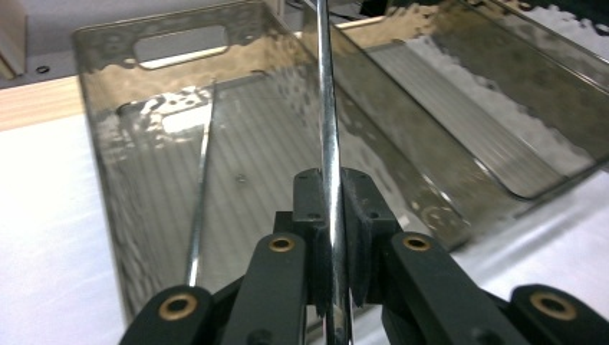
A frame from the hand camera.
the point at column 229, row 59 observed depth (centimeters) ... 31.0
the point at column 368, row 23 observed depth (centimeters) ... 36.6
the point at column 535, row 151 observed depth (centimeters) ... 29.2
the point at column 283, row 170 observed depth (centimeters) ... 25.7
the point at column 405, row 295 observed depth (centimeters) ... 6.1
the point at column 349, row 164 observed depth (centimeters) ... 23.6
